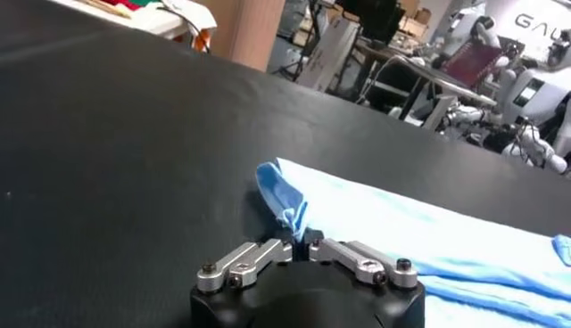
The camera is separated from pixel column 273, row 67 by 3.74 metres.
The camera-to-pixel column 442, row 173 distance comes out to 0.45 metres.
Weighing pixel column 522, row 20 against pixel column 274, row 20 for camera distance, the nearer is pixel column 274, row 20.
